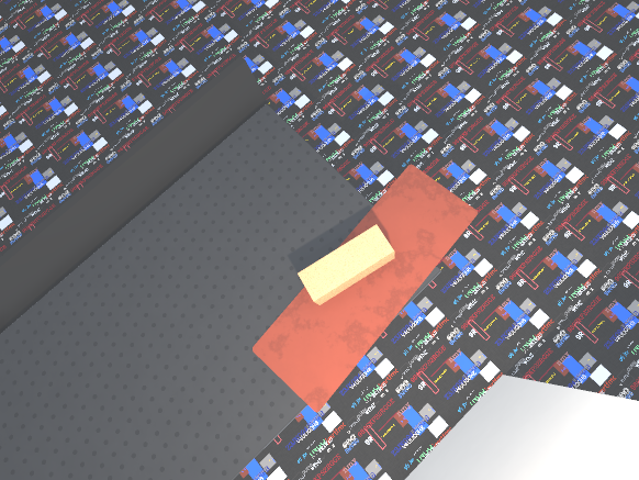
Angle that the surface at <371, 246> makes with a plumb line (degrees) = 90
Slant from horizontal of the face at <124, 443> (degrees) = 0
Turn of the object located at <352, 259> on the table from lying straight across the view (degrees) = 30
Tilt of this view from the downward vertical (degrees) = 17
